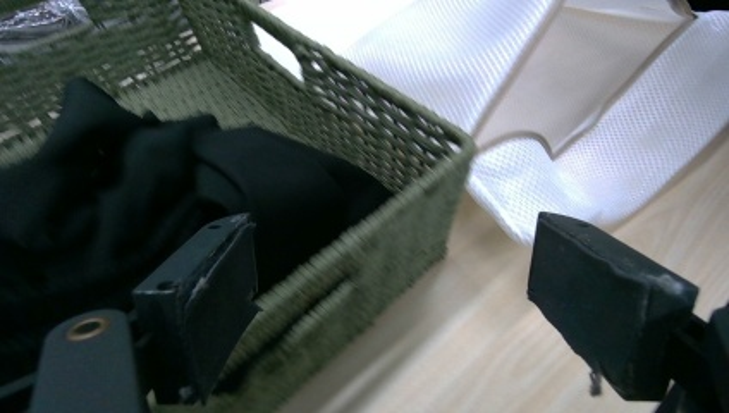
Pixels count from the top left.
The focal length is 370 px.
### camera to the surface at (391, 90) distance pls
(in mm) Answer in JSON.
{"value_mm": 219}

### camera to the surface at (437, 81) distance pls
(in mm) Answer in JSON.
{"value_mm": 301}

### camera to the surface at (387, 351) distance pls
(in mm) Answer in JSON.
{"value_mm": 245}

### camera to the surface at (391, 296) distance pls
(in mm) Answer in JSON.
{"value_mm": 251}

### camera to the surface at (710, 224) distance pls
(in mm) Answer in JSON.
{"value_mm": 294}

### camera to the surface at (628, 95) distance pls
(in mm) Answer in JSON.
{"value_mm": 359}

